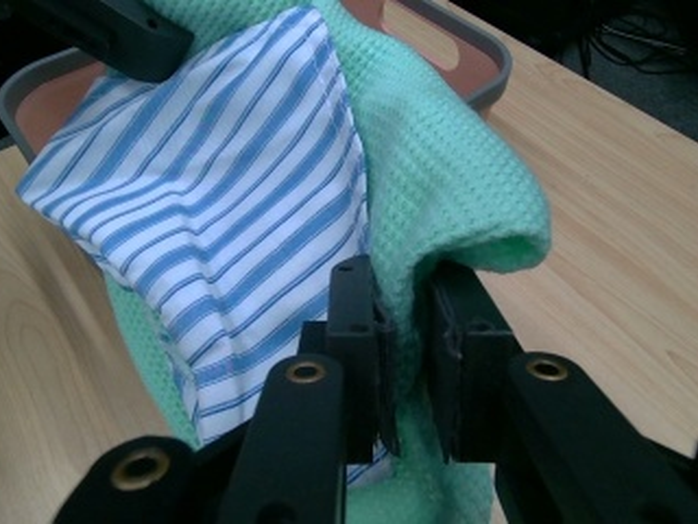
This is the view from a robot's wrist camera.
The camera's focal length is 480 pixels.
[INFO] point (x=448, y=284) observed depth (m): 0.087
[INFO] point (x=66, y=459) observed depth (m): 0.250
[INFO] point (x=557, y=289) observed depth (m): 0.302
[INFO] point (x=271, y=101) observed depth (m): 0.126
